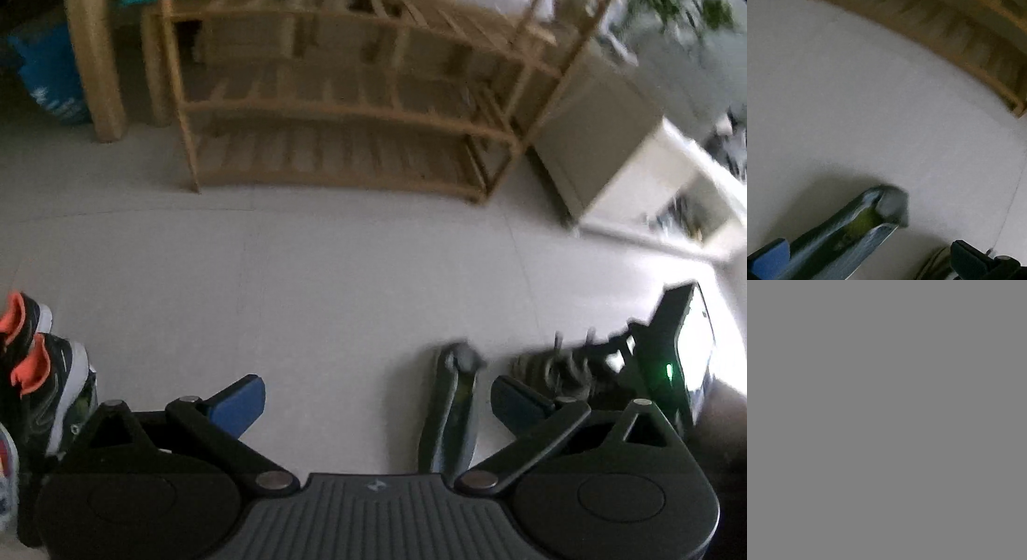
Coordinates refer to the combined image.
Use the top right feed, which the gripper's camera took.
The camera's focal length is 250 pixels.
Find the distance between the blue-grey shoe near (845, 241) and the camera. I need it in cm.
36.1 cm.
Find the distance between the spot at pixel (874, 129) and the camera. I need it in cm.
49.6 cm.
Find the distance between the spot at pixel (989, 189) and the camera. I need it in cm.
49.3 cm.
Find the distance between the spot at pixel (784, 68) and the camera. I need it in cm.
52.4 cm.
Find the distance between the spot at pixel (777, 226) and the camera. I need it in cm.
37.8 cm.
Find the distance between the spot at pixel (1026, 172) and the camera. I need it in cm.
53.6 cm.
